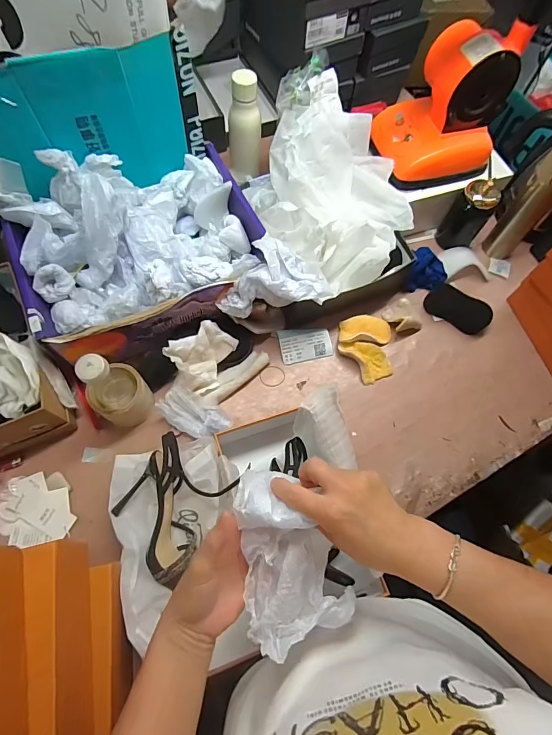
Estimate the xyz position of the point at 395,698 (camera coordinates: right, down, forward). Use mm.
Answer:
(84, 233, 266)

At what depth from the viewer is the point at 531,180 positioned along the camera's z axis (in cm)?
70.2

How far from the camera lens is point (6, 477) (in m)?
0.62

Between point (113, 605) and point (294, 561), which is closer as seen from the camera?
point (294, 561)

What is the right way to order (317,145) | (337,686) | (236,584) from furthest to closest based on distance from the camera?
(317,145)
(236,584)
(337,686)

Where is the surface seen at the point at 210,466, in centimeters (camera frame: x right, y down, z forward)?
(-10.0, 15.1, 57.8)

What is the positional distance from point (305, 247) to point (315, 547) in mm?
491

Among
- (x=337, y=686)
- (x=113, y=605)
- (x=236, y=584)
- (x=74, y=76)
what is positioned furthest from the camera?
(x=74, y=76)

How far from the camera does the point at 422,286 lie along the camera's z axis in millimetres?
790

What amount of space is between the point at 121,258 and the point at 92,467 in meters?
0.36

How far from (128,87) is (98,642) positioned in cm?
76.5

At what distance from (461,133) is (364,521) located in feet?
2.47

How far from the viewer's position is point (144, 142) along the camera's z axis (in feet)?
2.14

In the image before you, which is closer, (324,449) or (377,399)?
(324,449)

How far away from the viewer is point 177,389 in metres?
0.65

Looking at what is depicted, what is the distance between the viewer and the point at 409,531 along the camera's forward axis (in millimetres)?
340

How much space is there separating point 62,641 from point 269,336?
0.53m

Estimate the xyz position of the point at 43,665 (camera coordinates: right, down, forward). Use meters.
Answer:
(-0.245, 0.313, 0.397)

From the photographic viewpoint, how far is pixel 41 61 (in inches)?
20.33

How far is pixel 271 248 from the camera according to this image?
59.9cm

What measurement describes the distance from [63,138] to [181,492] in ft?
1.94

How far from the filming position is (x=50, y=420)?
2.014 ft
